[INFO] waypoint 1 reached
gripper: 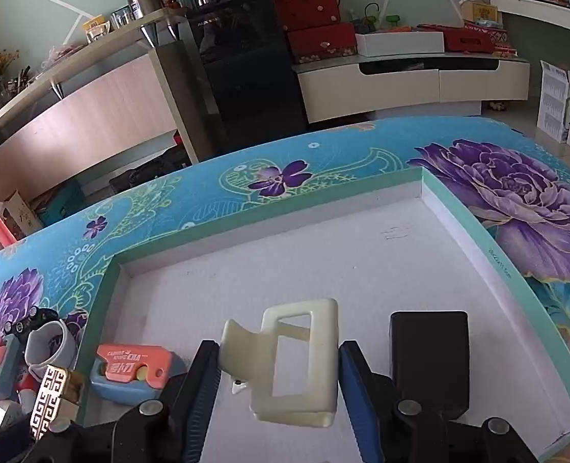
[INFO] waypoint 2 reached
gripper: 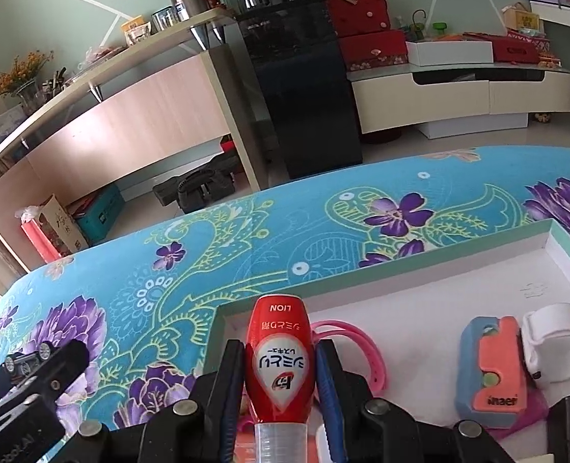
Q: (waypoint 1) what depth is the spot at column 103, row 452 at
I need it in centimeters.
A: approx. 5.4 cm
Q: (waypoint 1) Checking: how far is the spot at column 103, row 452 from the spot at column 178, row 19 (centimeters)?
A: approx. 132.4 cm
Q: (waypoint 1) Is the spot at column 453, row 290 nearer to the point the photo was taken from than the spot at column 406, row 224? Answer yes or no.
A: yes
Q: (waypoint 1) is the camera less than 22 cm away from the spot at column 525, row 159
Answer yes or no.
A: no
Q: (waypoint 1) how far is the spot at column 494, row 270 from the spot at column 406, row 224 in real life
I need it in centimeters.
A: approx. 8.5 cm
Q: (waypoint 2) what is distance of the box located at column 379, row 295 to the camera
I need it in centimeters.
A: approx. 22.2 cm
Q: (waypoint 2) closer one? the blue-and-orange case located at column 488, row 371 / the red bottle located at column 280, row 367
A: the red bottle
